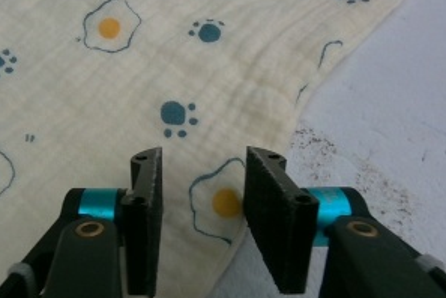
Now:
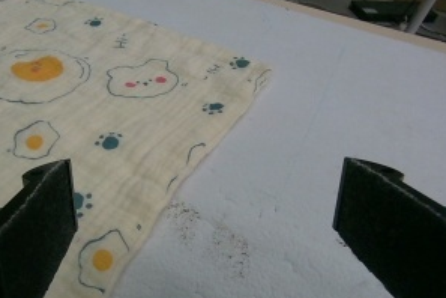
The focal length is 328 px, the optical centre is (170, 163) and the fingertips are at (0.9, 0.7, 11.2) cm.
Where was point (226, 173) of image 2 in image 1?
[373, 90]
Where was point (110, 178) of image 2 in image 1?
[216, 82]
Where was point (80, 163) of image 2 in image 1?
[173, 59]
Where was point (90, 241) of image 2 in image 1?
[204, 176]
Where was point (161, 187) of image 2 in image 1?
[288, 98]
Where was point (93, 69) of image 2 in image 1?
out of view
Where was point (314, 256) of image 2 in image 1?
out of view
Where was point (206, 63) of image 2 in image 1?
out of view
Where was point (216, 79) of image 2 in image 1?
out of view
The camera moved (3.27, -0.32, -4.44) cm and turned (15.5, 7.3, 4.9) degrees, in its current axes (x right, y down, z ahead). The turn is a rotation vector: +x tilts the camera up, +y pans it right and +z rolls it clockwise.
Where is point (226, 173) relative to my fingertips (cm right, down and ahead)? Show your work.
In image 1: (373, 90)
Lens distortion: small
Without the rotation = (373, 90) rotated by (-15.5, -7.3, -4.9) degrees = (312, 168)
Parallax in x = 312 - 226 = 86 px
Pixels from centre = 312 - 170 = 142 px
Depth = (focal length * move right - pixels from centre * move ahead) / parallax = (328 * 3.27 - 142 * (-4.44)) / 86 = (1072.56 - (-630.48)) / 86 = 1703.04 / 86 = 19.8 cm
Right of the camera = (x - centre x) * depth / focal length = (226 - 170) * 19.8 / 328 = 3.4 cm
Down from the camera = (y - centre y) * depth / focal length = (173 - 163) * 19.8 / 328 = 0.6 cm
From the fingertips = (right, down, depth) - fingertips = (3.4, 0.6, 19.8) - (0.9, 0.7, 11.2) = (2.5, -0.1, 8.6) cm
Between the fingers? no
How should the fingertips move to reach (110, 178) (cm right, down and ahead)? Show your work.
In image 1: (216, 82)
Lens distortion: small
Without the rotation = (216, 82) rotated by (-15.5, -7.3, -4.9) degrees = (170, 171)
Parallax in x = 170 - 110 = 60 px
Pixels from centre = 170 - 170 = 0 px
Depth = (focal length * move right - pixels from centre * move ahead) / parallax = (328 * 3.27 - 0 * (-4.44)) / 60 = (1072.56 - 0) / 60 = 1072.56 / 60 = 17.9 cm
Right of the camera = (x - centre x) * depth / focal length = (110 - 170) * 17.9 / 328 = -3.3 cm
Down from the camera = (y - centre y) * depth / focal length = (178 - 163) * 17.9 / 328 = 0.8 cm
From the fingertips = (right, down, depth) - fingertips = (-3.3, 0.8, 17.9) - (0.9, 0.7, 11.2) = (-4.2, 0.1, 6.7) cm
Between the fingers? no
